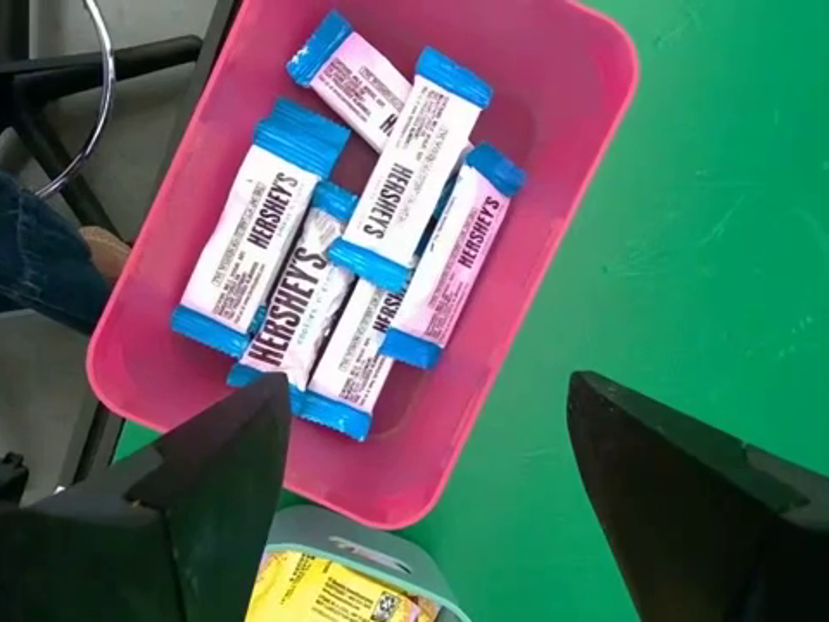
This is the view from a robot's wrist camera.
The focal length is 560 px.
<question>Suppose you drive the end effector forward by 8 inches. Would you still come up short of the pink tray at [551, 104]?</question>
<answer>no</answer>
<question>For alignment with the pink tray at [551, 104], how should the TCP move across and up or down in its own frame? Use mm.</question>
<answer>right by 60, up by 53</answer>
